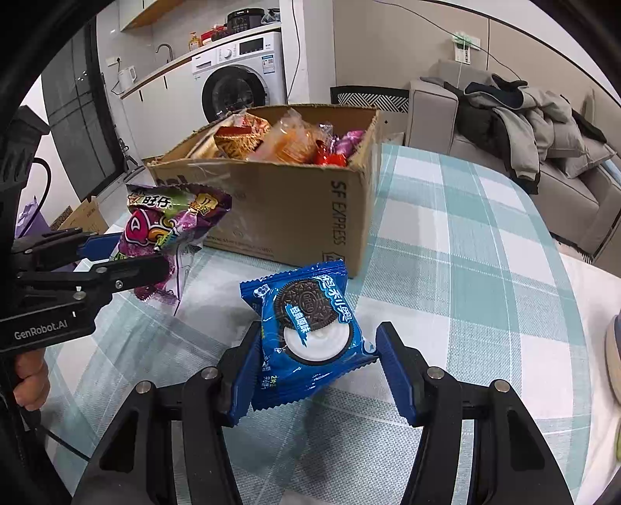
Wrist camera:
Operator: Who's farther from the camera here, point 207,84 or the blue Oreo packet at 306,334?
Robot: point 207,84
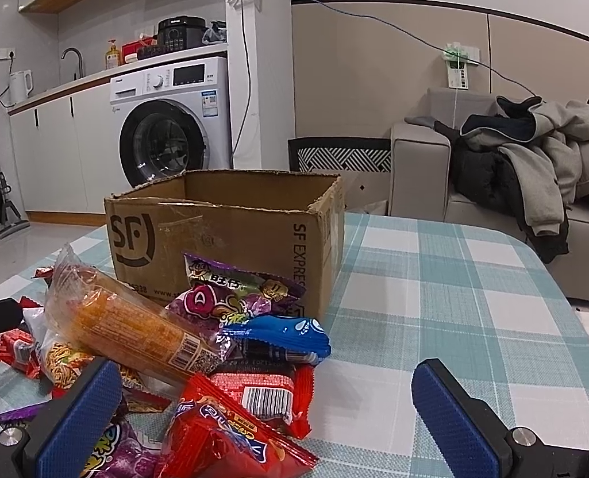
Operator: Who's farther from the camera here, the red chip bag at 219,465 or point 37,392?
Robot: point 37,392
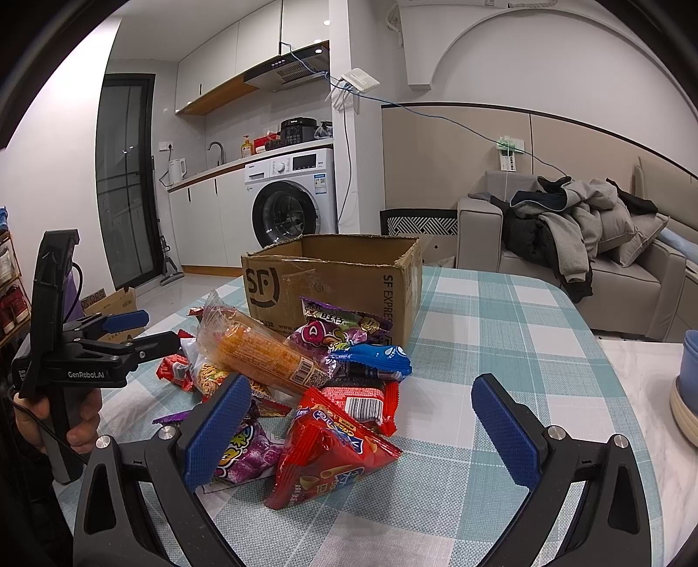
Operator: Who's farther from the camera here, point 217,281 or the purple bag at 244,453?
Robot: point 217,281
